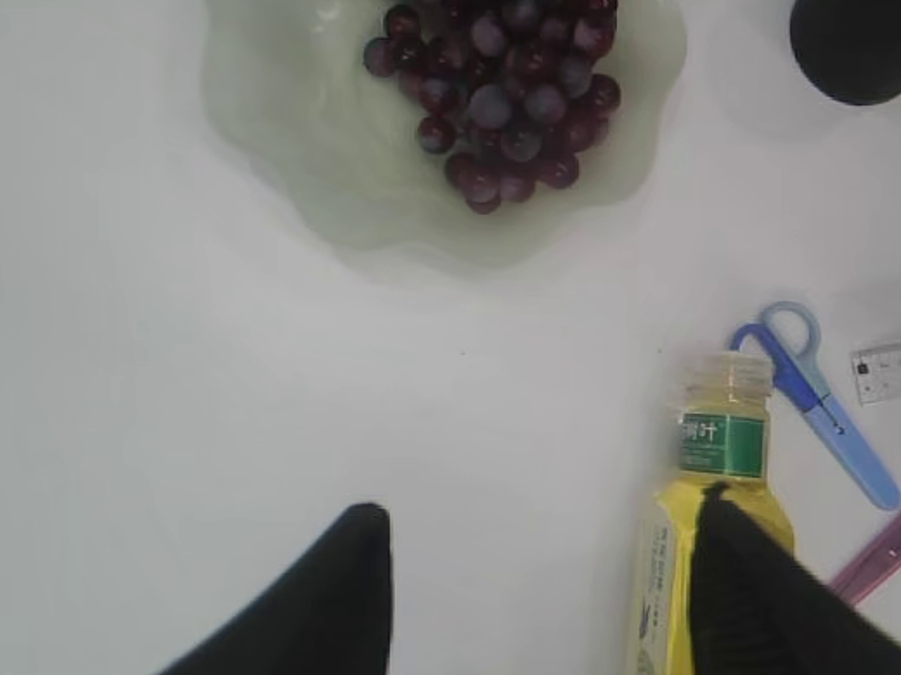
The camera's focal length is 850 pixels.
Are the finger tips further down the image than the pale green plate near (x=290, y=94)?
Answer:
Yes.
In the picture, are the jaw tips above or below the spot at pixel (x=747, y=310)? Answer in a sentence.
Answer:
In the picture, the jaw tips are below the spot at pixel (x=747, y=310).
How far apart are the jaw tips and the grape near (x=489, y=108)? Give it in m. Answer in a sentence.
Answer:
The fingertips are 0.286 m from the grape near (x=489, y=108).
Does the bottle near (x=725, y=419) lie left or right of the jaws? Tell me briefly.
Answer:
Right, judging by the image.
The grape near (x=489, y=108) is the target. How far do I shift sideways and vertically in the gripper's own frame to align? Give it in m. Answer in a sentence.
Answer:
The alignment correction needed for the grape near (x=489, y=108) in the gripper's frame is 0.021 m to the left and 0.033 m up.
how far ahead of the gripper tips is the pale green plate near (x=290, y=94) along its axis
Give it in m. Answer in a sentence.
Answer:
I'd say 0.323 m.
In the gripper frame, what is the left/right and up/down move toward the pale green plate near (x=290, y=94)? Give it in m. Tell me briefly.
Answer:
0.118 m to the left and 0.035 m up, roughly.
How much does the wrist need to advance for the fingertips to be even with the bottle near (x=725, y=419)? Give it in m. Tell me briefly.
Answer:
0.257 m or so.
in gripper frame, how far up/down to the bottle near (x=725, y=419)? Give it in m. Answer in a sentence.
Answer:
The gripper's vertical error to the bottle near (x=725, y=419), expressed in its own frame, is 0.105 m down.
